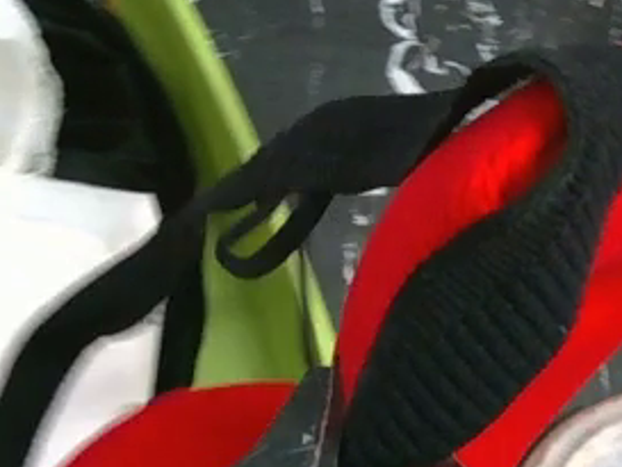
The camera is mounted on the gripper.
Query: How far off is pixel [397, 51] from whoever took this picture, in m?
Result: 0.561
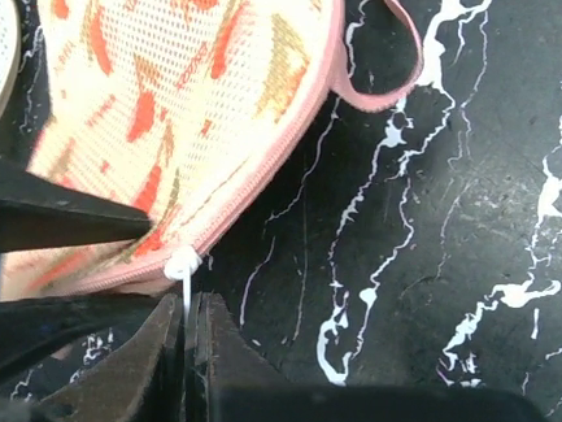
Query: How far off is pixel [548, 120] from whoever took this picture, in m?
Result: 0.226
